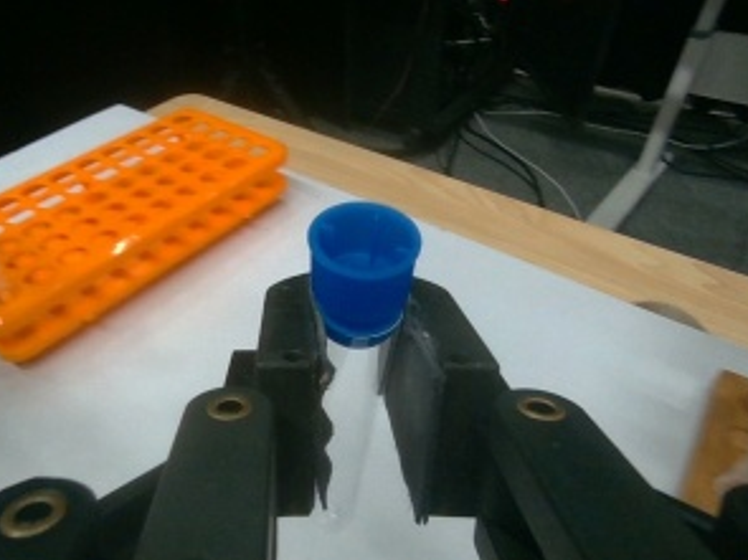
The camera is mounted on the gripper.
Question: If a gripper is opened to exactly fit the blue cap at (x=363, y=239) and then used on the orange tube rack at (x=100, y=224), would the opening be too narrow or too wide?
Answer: Too narrow

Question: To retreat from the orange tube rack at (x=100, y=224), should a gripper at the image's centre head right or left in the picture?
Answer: Right

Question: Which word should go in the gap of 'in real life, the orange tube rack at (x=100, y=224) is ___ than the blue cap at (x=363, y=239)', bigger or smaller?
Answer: Bigger

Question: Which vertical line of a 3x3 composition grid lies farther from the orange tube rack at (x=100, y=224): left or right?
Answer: Right

